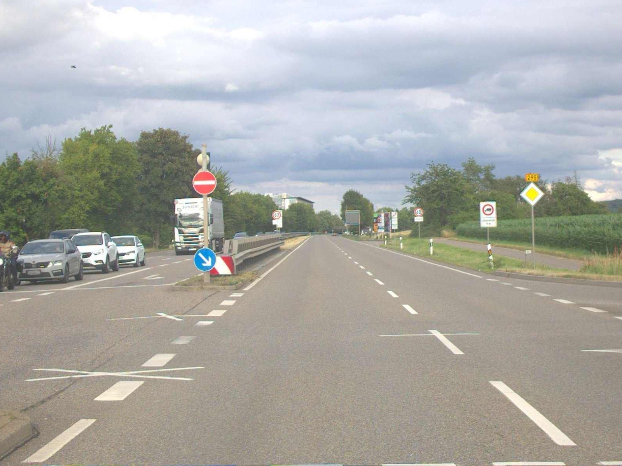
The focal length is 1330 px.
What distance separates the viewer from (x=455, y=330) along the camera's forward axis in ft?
66.4

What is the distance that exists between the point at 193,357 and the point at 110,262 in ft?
118

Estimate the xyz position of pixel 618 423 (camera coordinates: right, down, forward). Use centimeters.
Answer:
(240, 148, 1040)

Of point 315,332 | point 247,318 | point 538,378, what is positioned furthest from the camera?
point 247,318

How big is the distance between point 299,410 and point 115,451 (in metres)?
2.54

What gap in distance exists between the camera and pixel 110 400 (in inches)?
468

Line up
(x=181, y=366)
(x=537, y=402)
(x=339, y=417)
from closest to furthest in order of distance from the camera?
(x=339, y=417) → (x=537, y=402) → (x=181, y=366)

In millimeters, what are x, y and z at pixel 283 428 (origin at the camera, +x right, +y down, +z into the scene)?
(-213, 1493, 10210)

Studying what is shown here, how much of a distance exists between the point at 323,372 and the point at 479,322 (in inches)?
320

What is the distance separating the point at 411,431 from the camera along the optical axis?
33.1 feet

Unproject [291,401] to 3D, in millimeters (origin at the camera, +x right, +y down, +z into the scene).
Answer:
(-175, 1486, 11817)

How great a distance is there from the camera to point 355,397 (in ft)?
39.6

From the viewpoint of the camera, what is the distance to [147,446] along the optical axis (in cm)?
938

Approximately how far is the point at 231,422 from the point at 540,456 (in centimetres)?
272

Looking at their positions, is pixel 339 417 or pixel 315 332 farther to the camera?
pixel 315 332

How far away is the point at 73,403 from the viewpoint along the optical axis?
38.6ft

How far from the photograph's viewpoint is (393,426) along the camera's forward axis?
1033 cm

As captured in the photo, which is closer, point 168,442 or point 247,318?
point 168,442

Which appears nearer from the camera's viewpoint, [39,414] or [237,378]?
[39,414]

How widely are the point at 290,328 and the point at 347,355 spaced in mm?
4528

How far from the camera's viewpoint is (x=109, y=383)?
13.2 metres

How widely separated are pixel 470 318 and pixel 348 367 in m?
8.15

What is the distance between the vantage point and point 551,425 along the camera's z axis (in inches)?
408
